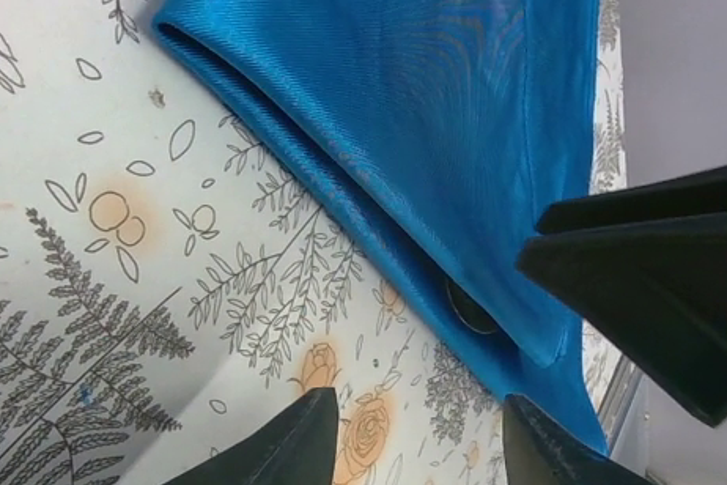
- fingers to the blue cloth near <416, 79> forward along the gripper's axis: 0.11m
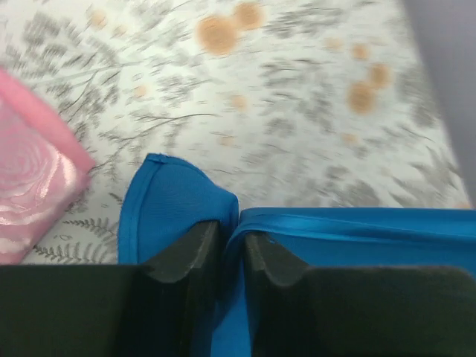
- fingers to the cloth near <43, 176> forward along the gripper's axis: 0.05m
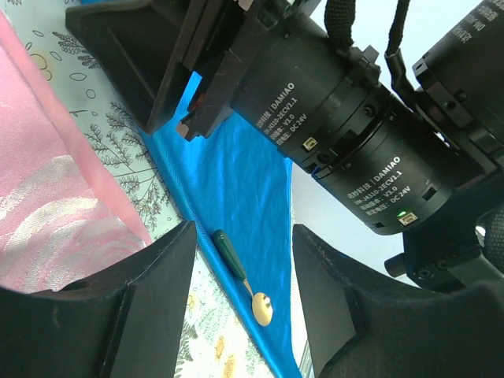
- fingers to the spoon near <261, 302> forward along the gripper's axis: 0.06m
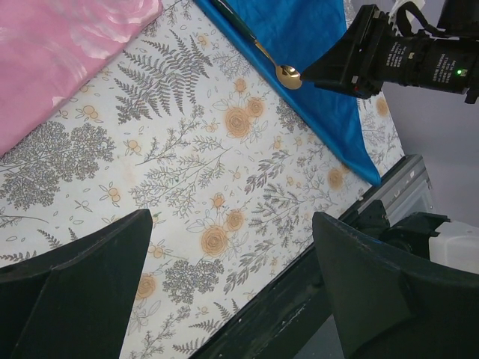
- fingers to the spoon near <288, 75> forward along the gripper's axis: 0.35m
